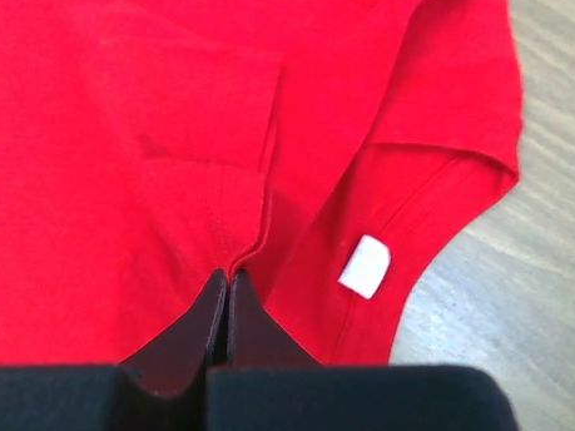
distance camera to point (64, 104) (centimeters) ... 25.6
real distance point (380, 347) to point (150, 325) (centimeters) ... 11.4
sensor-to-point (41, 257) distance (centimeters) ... 25.2
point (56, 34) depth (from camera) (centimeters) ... 25.8
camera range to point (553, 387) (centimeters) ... 24.2
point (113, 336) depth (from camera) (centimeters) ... 24.7
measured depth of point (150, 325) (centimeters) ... 24.7
